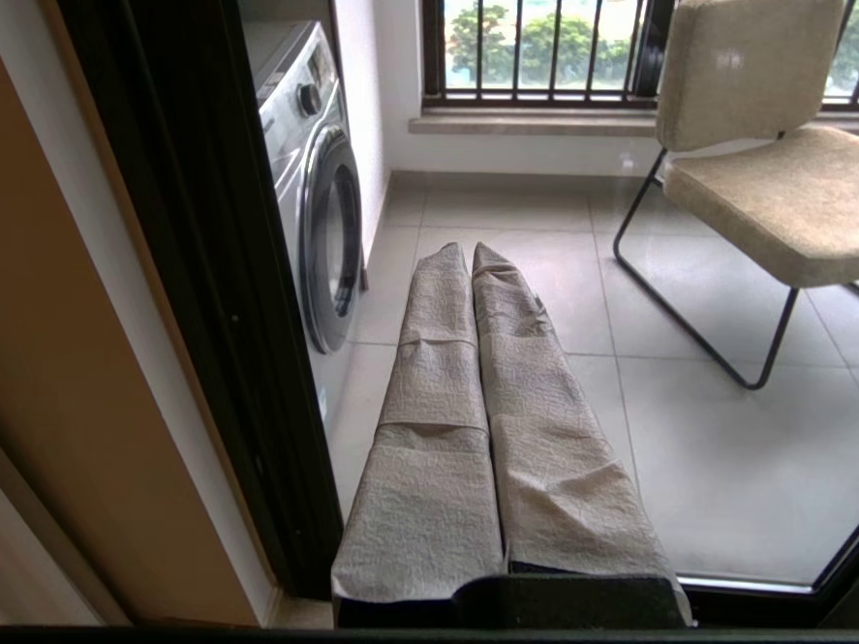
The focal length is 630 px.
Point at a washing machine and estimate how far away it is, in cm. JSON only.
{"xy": [286, 45], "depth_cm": 117.9}
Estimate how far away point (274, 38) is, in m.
1.204
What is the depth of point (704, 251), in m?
1.942
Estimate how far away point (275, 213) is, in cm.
71.3
